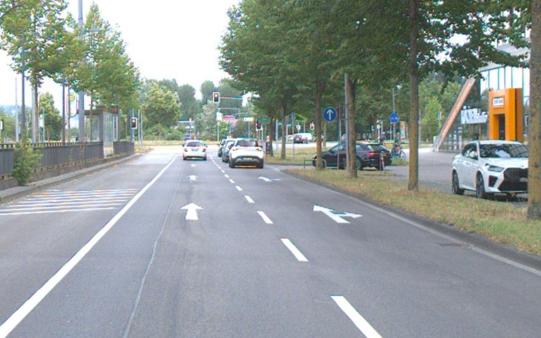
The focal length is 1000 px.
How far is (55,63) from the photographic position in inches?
1434

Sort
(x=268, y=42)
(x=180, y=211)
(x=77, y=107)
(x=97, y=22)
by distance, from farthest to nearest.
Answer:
(x=97, y=22) → (x=77, y=107) → (x=268, y=42) → (x=180, y=211)

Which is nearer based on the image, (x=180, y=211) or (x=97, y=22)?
(x=180, y=211)

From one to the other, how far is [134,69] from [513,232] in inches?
2121

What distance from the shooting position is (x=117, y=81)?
56207 millimetres

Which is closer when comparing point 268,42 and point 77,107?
point 268,42

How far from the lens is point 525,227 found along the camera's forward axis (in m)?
16.1

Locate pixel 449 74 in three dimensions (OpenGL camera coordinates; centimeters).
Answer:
(479, 242, -2722)

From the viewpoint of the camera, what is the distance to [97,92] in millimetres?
56135

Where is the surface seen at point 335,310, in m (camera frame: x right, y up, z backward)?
(0.58, -1.23, -9.22)

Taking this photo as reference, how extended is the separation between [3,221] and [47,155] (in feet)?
56.9

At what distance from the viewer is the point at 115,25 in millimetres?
66912

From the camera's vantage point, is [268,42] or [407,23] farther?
[268,42]

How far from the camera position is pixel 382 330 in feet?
27.2

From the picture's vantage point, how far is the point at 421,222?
20.1 meters

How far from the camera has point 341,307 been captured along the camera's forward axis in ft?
30.9

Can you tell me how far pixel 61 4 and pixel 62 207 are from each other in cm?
1602

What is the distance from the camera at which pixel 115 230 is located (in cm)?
1700

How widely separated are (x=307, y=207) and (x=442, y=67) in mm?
6403

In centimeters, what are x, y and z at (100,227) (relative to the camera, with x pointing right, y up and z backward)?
(-301, -98, -1764)

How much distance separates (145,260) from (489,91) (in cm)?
5362

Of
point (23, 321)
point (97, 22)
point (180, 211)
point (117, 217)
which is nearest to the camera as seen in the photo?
point (23, 321)

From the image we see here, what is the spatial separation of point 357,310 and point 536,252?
531 cm
